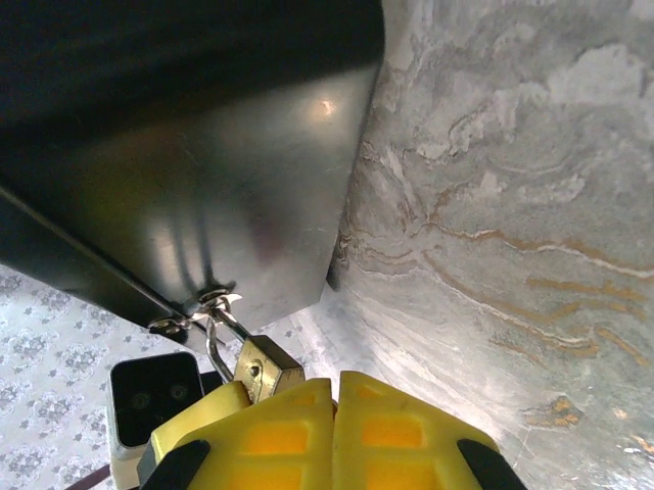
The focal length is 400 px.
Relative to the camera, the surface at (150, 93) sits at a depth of 64 mm.
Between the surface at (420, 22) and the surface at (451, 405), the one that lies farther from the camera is the surface at (451, 405).
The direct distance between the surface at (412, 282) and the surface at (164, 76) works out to 96 mm.
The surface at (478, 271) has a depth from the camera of 92 mm.
